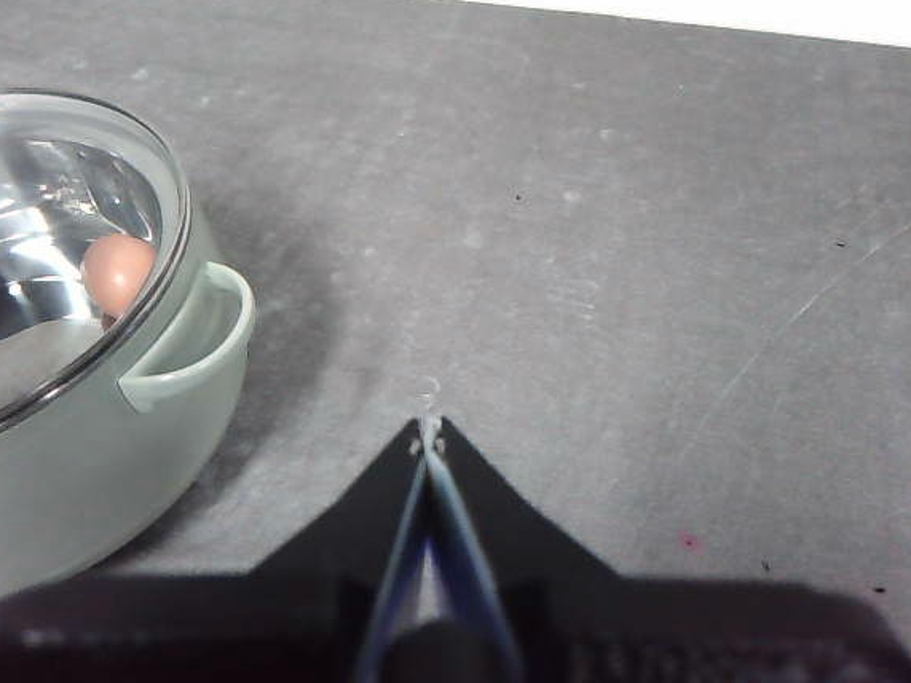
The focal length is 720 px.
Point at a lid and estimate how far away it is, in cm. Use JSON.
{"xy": [24, 176], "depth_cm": 40.6}
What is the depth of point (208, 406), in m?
0.35
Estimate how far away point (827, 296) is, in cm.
47.0
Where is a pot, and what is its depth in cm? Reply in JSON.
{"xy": [67, 420], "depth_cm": 28.1}
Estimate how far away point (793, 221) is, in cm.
51.7
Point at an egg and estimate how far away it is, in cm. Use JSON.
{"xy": [117, 267], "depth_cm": 39.1}
